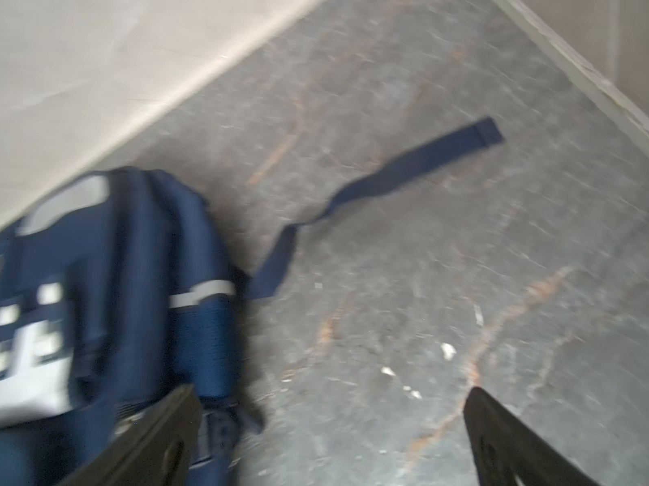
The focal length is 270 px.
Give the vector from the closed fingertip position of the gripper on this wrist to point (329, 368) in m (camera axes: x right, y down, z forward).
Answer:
(0.002, 0.047, 0.131)

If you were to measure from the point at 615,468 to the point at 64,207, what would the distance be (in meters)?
0.454

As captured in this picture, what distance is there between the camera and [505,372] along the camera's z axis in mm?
187

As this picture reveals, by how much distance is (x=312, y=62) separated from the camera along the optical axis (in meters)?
0.317

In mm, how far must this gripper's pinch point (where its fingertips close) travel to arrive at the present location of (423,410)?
140

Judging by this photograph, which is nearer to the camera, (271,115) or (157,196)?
(157,196)

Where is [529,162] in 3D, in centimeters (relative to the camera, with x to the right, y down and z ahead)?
(16.7, -6.1, 21.6)

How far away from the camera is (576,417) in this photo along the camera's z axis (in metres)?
0.170

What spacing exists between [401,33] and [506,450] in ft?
1.119

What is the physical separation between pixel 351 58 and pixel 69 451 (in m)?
0.391

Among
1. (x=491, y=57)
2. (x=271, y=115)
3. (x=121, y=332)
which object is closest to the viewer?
(x=121, y=332)

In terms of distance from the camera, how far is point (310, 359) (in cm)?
23.2

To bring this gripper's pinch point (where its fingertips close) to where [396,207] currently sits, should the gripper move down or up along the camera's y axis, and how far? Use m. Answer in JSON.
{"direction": "up", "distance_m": 0.079}

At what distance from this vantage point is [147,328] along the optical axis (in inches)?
8.17

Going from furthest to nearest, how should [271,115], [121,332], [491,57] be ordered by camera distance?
[271,115] → [491,57] → [121,332]

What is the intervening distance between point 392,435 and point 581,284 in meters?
0.169

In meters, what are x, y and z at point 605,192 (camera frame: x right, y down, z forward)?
(0.208, -0.035, 0.194)

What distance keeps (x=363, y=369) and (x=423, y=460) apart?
0.223ft

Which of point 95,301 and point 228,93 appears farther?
point 228,93

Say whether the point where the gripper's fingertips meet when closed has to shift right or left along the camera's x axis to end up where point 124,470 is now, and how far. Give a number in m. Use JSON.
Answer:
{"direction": "left", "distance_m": 0.047}

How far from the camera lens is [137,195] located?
251 mm

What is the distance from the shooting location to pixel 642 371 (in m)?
0.165

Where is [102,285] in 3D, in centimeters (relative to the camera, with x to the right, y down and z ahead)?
(-16.7, 3.0, 21.2)

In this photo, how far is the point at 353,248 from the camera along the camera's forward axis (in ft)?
0.801

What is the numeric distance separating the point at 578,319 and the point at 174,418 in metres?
0.240

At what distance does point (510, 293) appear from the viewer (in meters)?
0.198

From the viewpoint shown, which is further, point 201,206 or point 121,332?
point 201,206
